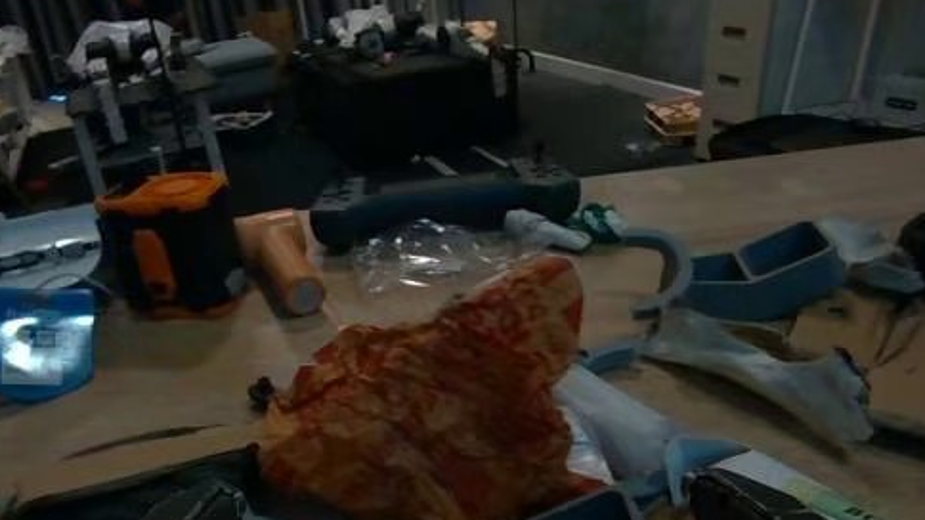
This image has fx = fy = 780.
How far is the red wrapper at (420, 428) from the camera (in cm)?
32.6
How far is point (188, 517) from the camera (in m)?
0.092
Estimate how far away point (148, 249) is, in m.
0.497
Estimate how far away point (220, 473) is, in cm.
32.7
